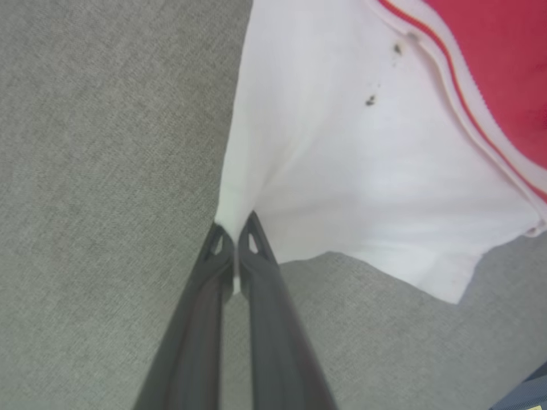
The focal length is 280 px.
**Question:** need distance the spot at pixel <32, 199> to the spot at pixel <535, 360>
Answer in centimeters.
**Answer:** Approx. 29.5 centimeters.

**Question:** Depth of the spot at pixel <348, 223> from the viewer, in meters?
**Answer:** Approx. 0.132 meters.

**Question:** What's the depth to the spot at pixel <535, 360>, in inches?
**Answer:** Approx. 6.5 inches.

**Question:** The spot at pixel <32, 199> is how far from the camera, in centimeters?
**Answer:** Approx. 13.4 centimeters.

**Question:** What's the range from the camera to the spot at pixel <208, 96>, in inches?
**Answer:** Approx. 4.8 inches.

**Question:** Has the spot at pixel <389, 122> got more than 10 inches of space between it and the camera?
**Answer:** No.

